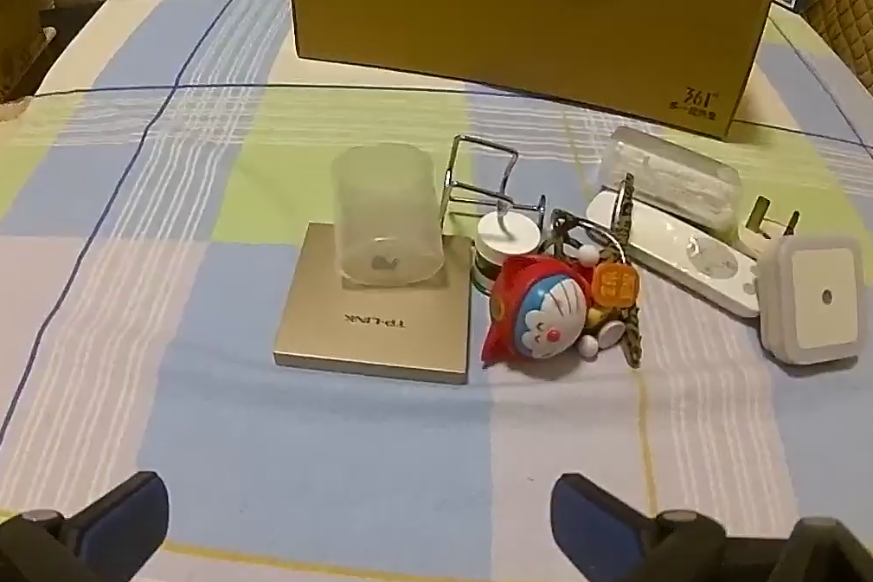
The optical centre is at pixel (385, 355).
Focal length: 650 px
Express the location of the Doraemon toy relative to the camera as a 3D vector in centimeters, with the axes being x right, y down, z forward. (7.4, -1.1, 26.1)
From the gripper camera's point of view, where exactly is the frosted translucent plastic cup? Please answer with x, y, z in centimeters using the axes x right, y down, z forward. (0.3, -5.0, 30.9)
